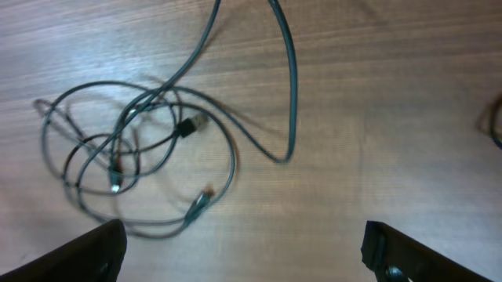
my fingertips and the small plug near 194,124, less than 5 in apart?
no
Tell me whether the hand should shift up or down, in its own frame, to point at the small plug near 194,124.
down
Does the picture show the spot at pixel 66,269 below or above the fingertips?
below
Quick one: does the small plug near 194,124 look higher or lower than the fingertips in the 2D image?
higher
